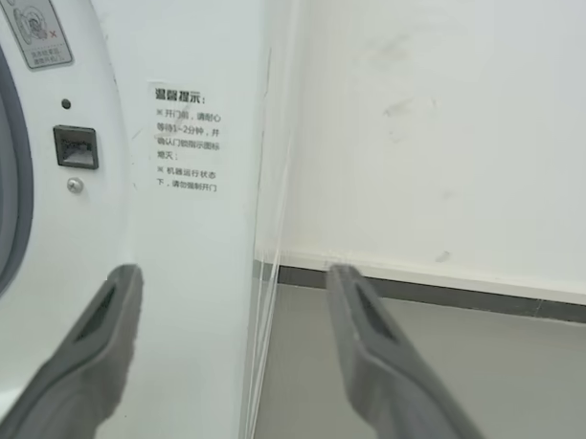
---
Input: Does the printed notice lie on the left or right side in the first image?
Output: left
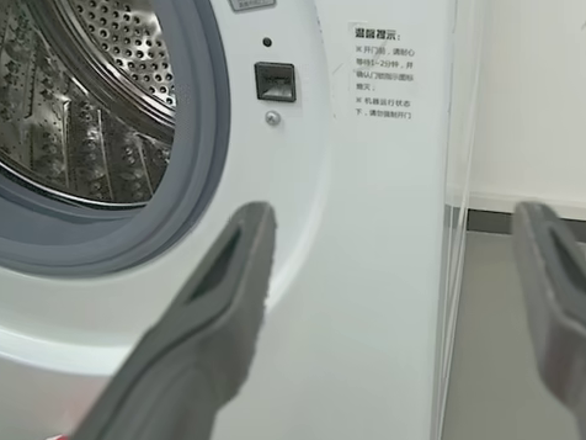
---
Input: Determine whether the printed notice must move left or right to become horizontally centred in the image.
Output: left
